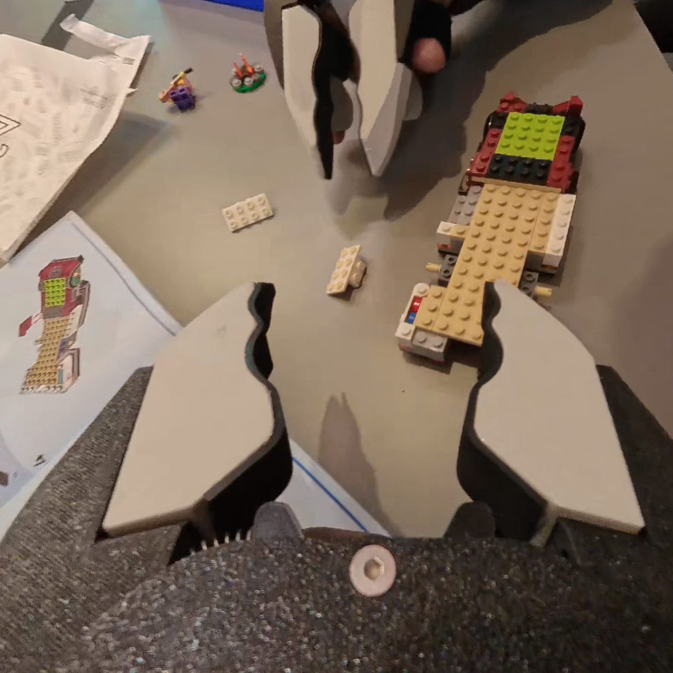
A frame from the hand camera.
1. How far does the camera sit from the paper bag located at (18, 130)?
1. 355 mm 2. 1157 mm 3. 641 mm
1
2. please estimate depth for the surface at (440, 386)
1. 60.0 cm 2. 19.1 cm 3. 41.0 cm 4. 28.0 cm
2
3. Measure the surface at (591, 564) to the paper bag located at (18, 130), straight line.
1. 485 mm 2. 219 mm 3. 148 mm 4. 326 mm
1
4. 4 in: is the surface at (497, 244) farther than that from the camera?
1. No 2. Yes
2
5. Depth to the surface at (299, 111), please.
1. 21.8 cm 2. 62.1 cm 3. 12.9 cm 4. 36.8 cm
1
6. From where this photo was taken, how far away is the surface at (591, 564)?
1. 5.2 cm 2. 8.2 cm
1
